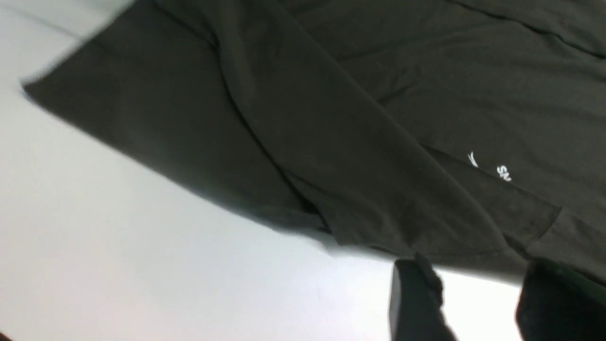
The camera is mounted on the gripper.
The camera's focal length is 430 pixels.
Prompt: Please report the distance between the lens and pixel (352, 320). Report lengths in centimeters. No need to be exact.
Response: around 38 centimetres

Prompt: Determine the distance from pixel (297, 281) to pixel (171, 289). Report lengths in centimeters. No need to be exact.
Response: around 11 centimetres

Prompt: Estimate the camera's range to pixel (297, 281). Report lengths in centimeters. No need to be exact.
Response: around 39 centimetres

Prompt: What distance is pixel (171, 289) from the camera at (centimeters)? No need to be exact.
Response: around 39 centimetres

Prompt: what depth is pixel (165, 79) at
Report lengths in centimeters. No need to be exact.
Response: around 48 centimetres

